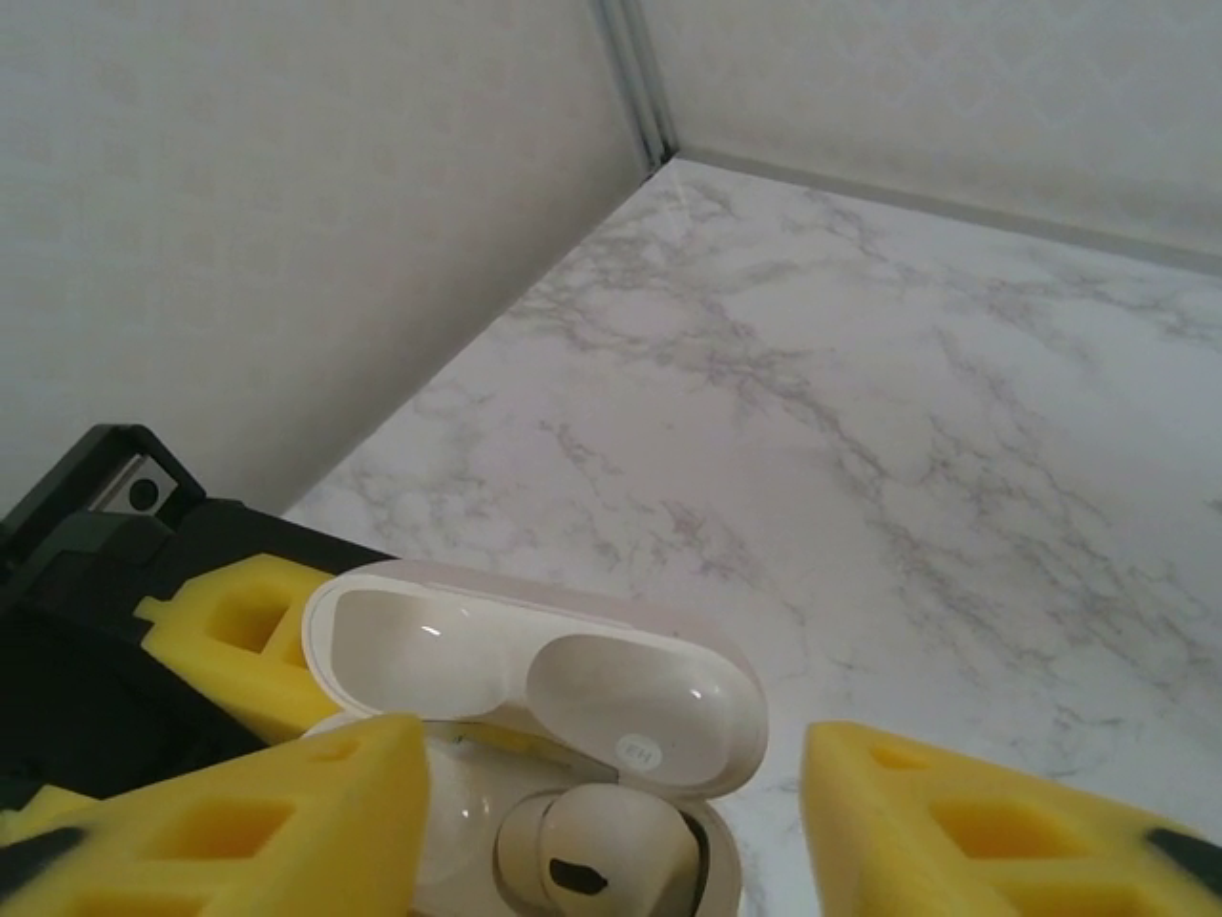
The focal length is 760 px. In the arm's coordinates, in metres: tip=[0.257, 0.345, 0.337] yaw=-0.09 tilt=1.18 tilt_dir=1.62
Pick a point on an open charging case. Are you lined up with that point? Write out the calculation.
Open charging case: pixel (547, 690)
Spot straight below the gripper: (614, 750)
Offset right in the picture ≈ -0.007 m
Offset up in the picture ≈ 0.005 m
Picture right, in the arm's axes = (cos(yaw), sin(yaw)) = (cos(-0.09), sin(-0.09)) = (0.996, -0.090)
Picture up, in the arm's axes = (-sin(yaw), cos(yaw)) = (0.090, 0.996)
Move = offset right × picture right + offset up × picture up = -0.007 × (0.996, -0.090) + 0.005 × (0.090, 0.996) = (-0.007, 0.006) m
Goal = tip + move = (0.257, 0.345) + (-0.007, 0.006) = (0.250, 0.351) m
Distance to move = √((-0.007)² + 0.006²) = 0.009 m
Lined up (within 0.02 m)? 0.009 < 0.02, so yes
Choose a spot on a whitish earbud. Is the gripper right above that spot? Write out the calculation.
Whitish earbud: pixel (594, 862)
Spot straight below the gripper: (614, 750)
Offset right in the picture ≈ -0.002 m
Offset up in the picture ≈ -0.013 m
Picture right, in the arm's axes = (cos(yaw), sin(yaw)) = (cos(-0.09), sin(-0.09)) = (0.996, -0.090)
Picture up, in the arm's axes = (-sin(yaw), cos(yaw)) = (0.090, 0.996)
Move = offset right × picture right + offset up × picture up = -0.002 × (0.996, -0.090) + (-0.013) × (0.090, 0.996) = (-0.003, -0.013) m
Goal = tip + move = (0.257, 0.345) + (-0.003, -0.013) = (0.254, 0.332) m
Distance to move = √((-0.003)² + (-0.013)²) = 0.013 m
Lined up (within 0.02 m)? 0.013 < 0.02, so yes
